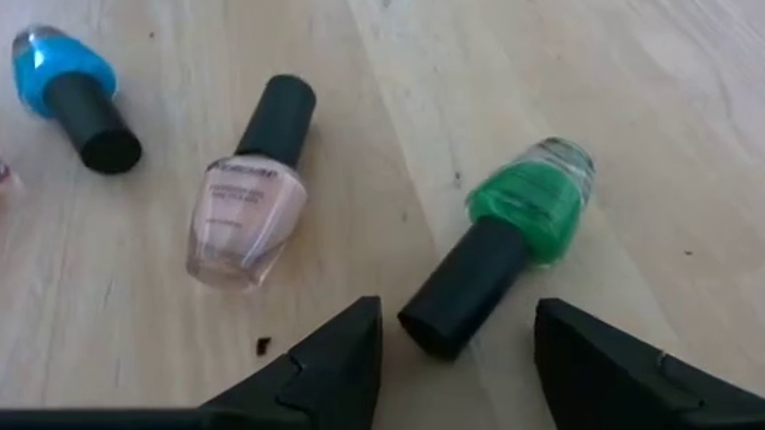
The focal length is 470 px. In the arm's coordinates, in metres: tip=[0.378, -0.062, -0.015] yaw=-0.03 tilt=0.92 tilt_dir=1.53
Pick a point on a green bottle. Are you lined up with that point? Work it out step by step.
Green bottle: pixel (528, 201)
Going straight down, the gripper lands at: (455, 313)
Error right in the image ≈ 0.016 m
Error up in the image ≈ 0.021 m
Image right, in the arm's axes = (cos(yaw), sin(yaw)) = (cos(-0.03), sin(-0.03)) = (1.000, -0.030)
Image up, in the arm's axes = (-sin(yaw), cos(yaw)) = (0.030, 1.000)
Move = error right · image right + error up · image up = 0.016 · (1.000, -0.030) + 0.021 · (0.030, 1.000) = (0.017, 0.021) m
Goal = tip + move = (0.378, -0.062) + (0.017, 0.021) = (0.395, -0.041) m
Length of the move = √(0.017² + 0.021²) = 0.027 m
Lined up (within 0.02 m)? 0.027 ≥ 0.02, so no
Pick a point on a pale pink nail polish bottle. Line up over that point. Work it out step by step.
Pale pink nail polish bottle: pixel (253, 193)
Going straight down, the gripper lands at: (455, 313)
Error right in the image ≈ -0.047 m
Error up in the image ≈ 0.025 m
Image right, in the arm's axes = (cos(yaw), sin(yaw)) = (cos(-0.03), sin(-0.03)) = (1.000, -0.030)
Image up, in the arm's axes = (-sin(yaw), cos(yaw)) = (0.030, 1.000)
Move = error right · image right + error up · image up = -0.047 · (1.000, -0.030) + 0.025 · (0.030, 1.000) = (-0.046, 0.026) m
Goal = tip + move = (0.378, -0.062) + (-0.046, 0.026) = (0.332, -0.036) m
Length of the move = √((-0.046)² + 0.026²) = 0.053 m
Lined up to begin with (within 0.02 m)? 0.053 ≥ 0.02, so no
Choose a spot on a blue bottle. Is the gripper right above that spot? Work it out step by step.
Blue bottle: pixel (63, 76)
Going straight down, the gripper lands at: (455, 313)
Error right in the image ≈ -0.112 m
Error up in the image ≈ 0.071 m
Image right, in the arm's axes = (cos(yaw), sin(yaw)) = (cos(-0.03), sin(-0.03)) = (1.000, -0.030)
Image up, in the arm's axes = (-sin(yaw), cos(yaw)) = (0.030, 1.000)
Move = error right · image right + error up · image up = -0.112 · (1.000, -0.030) + 0.071 · (0.030, 1.000) = (-0.110, 0.074) m
Goal = tip + move = (0.378, -0.062) + (-0.110, 0.074) = (0.268, 0.012) m
Length of the move = √((-0.110)² + 0.074²) = 0.133 m
Lined up (within 0.02 m)? 0.133 ≥ 0.02, so no
